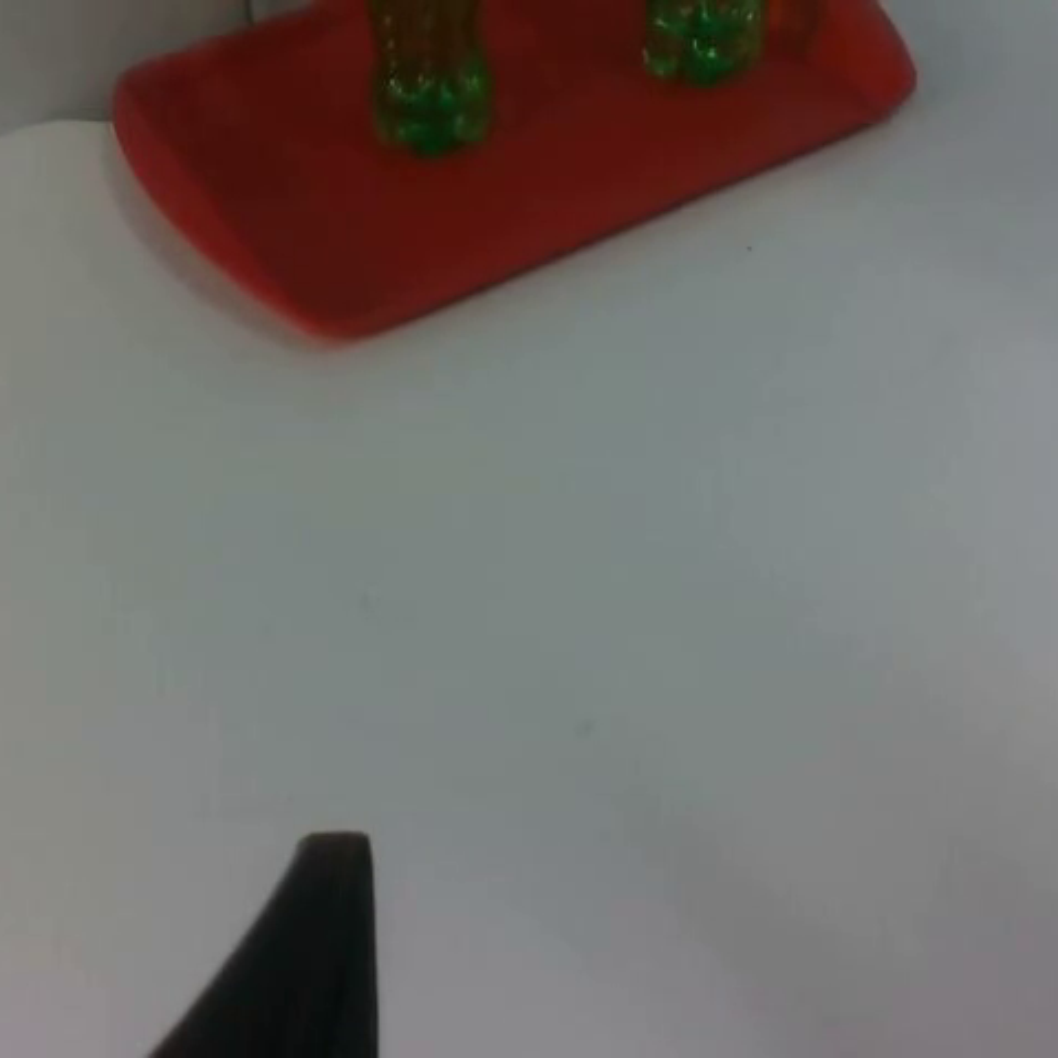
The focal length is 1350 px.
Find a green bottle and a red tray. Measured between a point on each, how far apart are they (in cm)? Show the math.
Green bottle: at (430, 71), depth ~ 65.4 cm
Red tray: at (245, 131), depth ~ 71.2 cm
Gap in the image plane ~ 9.7 cm
Depth gap = 71.2 - 65.4 = 5.8 cm
Total distance = sqrt(gap in the image plane**2 + depth gap**2) = sqrt(9.7**2 + 5.8**2) = 11.3 cm
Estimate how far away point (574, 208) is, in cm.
65.3
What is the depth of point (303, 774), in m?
0.465
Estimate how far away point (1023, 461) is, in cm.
53.6
